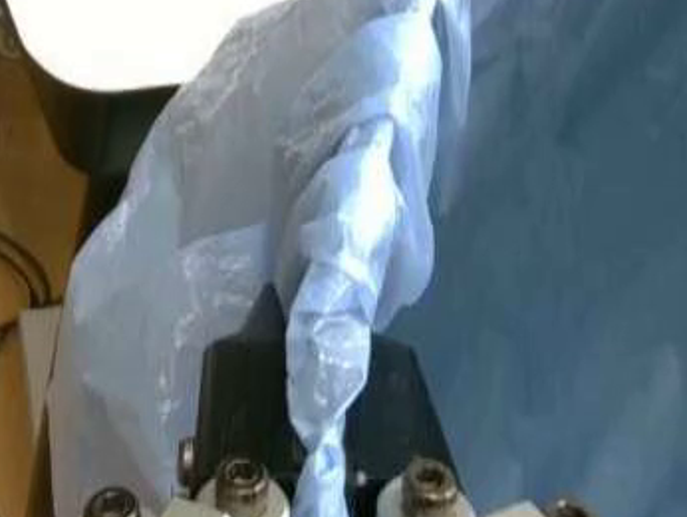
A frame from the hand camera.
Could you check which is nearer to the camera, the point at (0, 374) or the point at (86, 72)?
the point at (86, 72)
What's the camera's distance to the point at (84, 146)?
10.3 inches
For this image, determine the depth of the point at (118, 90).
9.7 inches
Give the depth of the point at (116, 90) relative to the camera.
9.7 inches
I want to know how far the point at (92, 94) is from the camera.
9.5 inches
